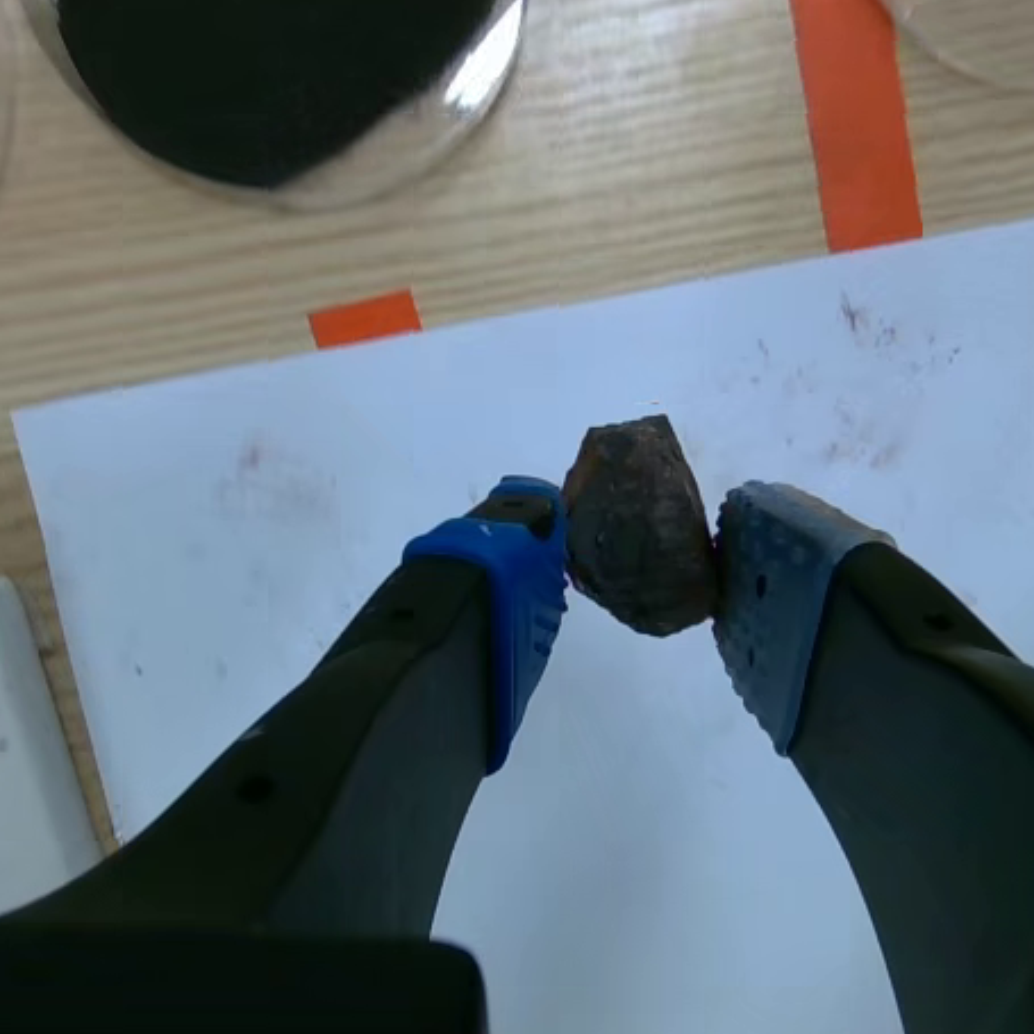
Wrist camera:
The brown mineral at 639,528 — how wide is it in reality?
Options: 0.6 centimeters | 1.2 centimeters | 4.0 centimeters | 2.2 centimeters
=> 2.2 centimeters
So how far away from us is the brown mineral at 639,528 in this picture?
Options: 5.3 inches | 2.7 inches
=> 5.3 inches
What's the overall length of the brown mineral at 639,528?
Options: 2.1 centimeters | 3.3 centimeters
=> 3.3 centimeters
